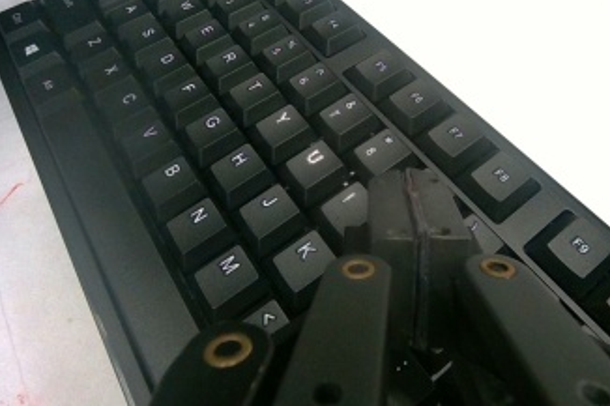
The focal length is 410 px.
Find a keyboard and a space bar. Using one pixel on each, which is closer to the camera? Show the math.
Keyboard: at (191, 68), depth ≈ 14.8 cm
Space bar: at (158, 322), depth ≈ 10.4 cm
Comparison: 10.4 < 14.8
Closer: space bar
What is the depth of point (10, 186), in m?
0.15
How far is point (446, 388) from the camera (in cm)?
8.7
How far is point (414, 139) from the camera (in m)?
0.13
